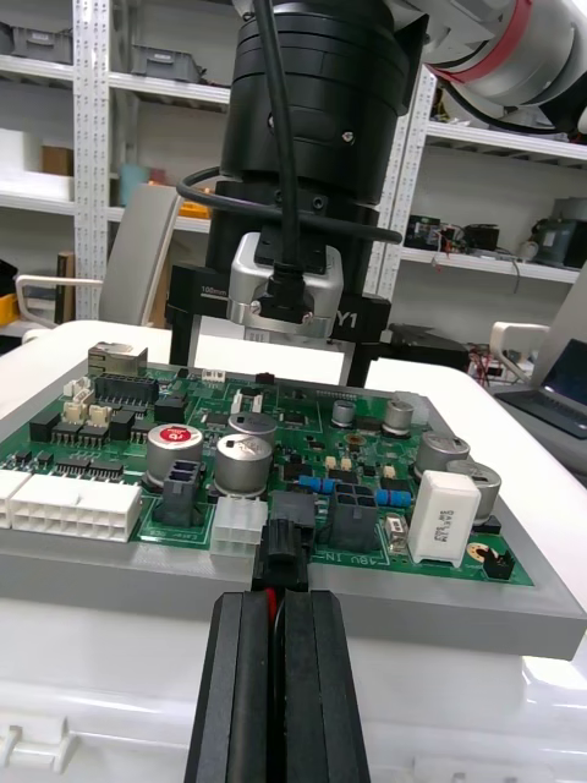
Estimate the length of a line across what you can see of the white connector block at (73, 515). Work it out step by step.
Physical span ≈ 1.6 cm
Endpoints: (71, 535), (77, 479)
Apparent span = √((77 - 71)² + (535 - 479)²) = 56 px
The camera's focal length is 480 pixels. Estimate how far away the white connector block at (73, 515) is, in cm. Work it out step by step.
Distance = focal length · physical span / apparent span = 480 · 1.6 / 56 = 13.7 cm
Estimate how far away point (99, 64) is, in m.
2.05
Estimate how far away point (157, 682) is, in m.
0.14
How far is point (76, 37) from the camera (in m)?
2.01
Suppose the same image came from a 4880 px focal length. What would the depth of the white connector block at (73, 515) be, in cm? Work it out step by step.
Distance = focal length · physical span / apparent span = 4880 · 1.6 / 56 = 139.4 cm
